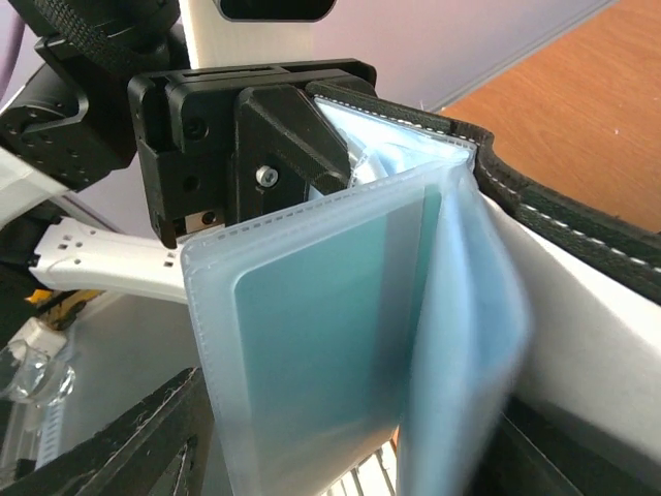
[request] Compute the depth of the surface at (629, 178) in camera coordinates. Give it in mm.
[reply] 438 millimeters
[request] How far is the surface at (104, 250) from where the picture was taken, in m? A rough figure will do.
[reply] 0.39 meters
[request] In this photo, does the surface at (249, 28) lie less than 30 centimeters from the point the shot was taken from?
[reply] yes
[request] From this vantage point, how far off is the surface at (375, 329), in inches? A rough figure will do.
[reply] 4 inches
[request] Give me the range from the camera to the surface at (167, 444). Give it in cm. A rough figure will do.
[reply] 7 centimeters
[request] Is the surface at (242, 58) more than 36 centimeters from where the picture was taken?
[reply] no
